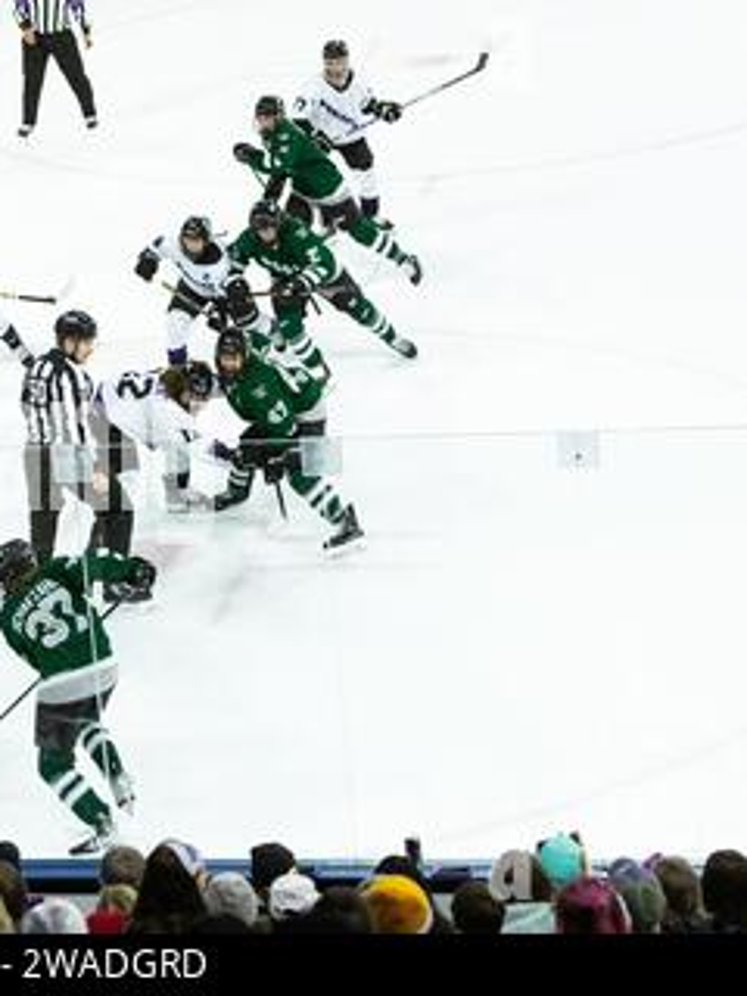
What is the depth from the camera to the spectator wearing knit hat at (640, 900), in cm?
995.3
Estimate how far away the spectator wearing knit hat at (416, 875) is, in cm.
1089.1
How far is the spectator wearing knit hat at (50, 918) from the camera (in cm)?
951.6
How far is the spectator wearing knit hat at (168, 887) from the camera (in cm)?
953.9
